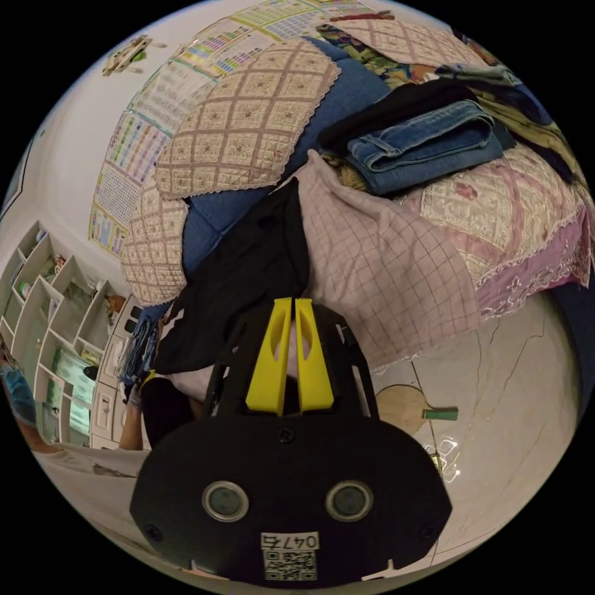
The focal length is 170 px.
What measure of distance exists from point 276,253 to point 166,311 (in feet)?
3.97

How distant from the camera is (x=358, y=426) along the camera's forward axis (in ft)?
0.15

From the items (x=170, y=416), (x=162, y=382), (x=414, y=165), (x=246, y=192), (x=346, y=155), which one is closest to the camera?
(x=414, y=165)

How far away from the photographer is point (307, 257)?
26.1cm

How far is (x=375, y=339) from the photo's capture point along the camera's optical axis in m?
0.20

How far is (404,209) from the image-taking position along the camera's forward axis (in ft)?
0.57

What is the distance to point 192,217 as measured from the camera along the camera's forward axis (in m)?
0.72

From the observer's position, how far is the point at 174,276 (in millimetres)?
859

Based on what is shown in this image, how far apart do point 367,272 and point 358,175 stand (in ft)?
0.57

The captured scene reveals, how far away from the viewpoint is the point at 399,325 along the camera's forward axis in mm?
184

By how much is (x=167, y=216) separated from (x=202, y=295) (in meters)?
0.61

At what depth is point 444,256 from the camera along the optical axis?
149 mm

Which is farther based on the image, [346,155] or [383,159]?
[346,155]

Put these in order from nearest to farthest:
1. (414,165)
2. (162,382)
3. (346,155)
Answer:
(414,165), (346,155), (162,382)

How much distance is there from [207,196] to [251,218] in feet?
1.01

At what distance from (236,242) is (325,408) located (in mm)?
544

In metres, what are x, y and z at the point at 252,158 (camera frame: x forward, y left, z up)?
(0.495, 0.170, 0.519)

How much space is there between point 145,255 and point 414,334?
1.30 meters

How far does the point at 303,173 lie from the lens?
1.581ft

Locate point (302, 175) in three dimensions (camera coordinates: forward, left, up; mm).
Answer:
(474, -11, 401)

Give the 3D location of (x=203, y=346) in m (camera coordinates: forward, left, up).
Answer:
(0.370, 0.228, -0.108)

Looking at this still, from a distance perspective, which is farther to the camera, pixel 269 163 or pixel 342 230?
pixel 269 163
